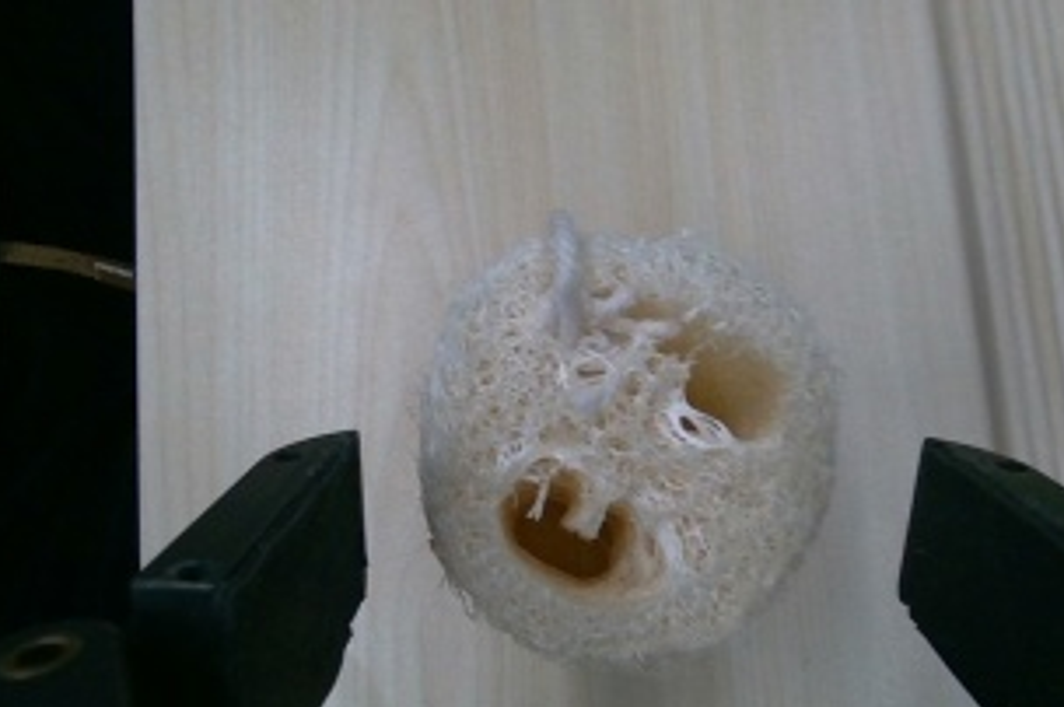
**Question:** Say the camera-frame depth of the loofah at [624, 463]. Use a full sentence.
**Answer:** The estimated depth of the loofah at [624, 463] from the camera is 0.102 m.

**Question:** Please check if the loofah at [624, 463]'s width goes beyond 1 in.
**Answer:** Yes.

